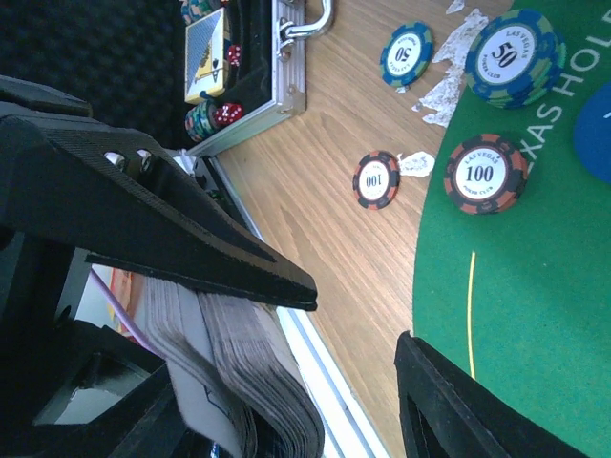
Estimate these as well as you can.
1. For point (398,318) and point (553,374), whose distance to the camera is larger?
Point (398,318)
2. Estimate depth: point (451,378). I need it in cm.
Around 7.0cm
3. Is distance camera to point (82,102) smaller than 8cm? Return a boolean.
False
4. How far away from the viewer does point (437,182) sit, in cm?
Around 21.8cm
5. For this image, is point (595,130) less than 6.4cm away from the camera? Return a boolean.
False
